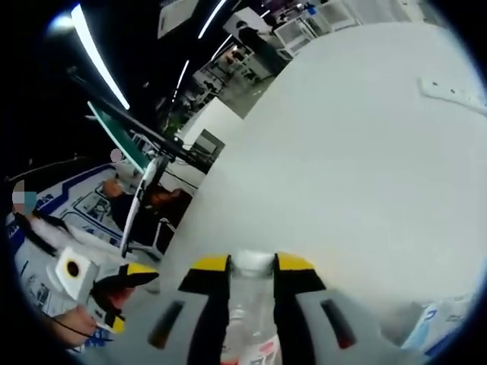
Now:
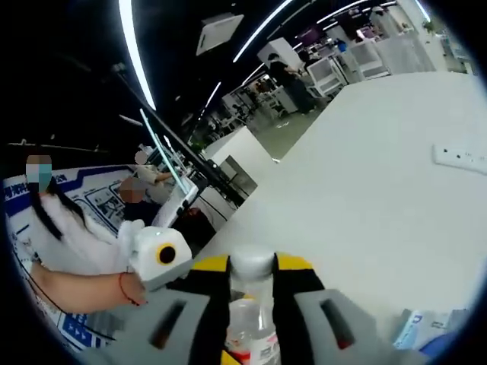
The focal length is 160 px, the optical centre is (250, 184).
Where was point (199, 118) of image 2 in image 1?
[173, 100]
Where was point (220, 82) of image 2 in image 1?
[188, 61]
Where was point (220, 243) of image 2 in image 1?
[189, 222]
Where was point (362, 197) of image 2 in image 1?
[336, 143]
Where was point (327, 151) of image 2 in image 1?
[291, 101]
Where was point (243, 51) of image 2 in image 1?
[207, 25]
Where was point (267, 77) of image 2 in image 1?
[236, 48]
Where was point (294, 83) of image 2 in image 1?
[264, 48]
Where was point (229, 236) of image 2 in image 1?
[197, 211]
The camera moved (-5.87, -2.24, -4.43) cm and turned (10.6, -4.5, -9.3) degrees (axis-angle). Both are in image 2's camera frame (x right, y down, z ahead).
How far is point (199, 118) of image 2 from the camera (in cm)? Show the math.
Match in image 1: (173, 100)
Lens distortion: too large to triangulate
Estimated depth ≈ 489.9 cm
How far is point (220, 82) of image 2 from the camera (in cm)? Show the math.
Match in image 1: (188, 61)
Lens distortion: too large to triangulate
Estimated depth ≈ 452.9 cm
